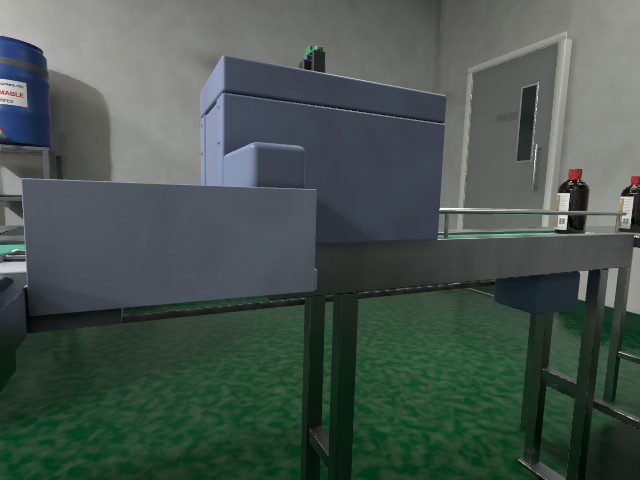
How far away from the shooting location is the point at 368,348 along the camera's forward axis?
2.101 metres

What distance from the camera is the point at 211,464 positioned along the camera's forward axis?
3.819 ft

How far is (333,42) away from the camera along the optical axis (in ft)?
11.456

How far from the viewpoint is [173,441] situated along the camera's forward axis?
1267 millimetres

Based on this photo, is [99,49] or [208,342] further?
[99,49]

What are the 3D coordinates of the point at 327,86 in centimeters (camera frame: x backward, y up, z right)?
(-57.7, 23.4, 1.1)

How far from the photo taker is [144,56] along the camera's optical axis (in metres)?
2.860

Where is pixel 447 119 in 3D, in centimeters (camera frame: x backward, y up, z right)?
(-390.5, 124.5, 131.7)

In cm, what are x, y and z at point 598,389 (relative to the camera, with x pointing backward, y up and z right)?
(-170.7, -67.5, 125.8)

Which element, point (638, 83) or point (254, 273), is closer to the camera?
point (254, 273)

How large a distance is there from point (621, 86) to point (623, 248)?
7.045ft

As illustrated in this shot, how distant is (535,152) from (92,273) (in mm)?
3208

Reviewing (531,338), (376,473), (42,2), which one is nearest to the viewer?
(376,473)

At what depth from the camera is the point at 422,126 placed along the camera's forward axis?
26.00 inches

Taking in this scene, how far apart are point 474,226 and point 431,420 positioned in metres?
2.429

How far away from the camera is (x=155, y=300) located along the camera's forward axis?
35.8 cm

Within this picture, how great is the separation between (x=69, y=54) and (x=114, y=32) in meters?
0.350

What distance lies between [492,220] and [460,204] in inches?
15.26

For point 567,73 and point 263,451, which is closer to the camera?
point 263,451

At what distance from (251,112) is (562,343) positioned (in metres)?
2.451

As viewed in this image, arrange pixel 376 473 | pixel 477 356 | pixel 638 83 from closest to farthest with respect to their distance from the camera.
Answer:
pixel 376 473 < pixel 477 356 < pixel 638 83

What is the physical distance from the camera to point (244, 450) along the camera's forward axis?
1.232 meters

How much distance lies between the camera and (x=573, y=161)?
2.778 metres
